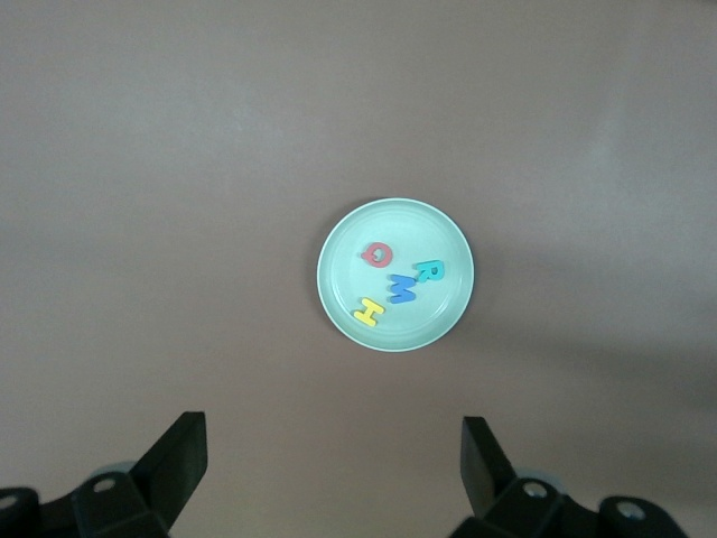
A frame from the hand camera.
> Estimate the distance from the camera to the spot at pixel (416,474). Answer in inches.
About 25.2 in
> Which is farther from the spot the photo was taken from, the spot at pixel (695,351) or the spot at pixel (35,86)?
The spot at pixel (695,351)
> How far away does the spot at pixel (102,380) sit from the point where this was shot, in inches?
About 23.8 in
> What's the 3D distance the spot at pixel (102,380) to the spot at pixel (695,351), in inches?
About 33.0 in
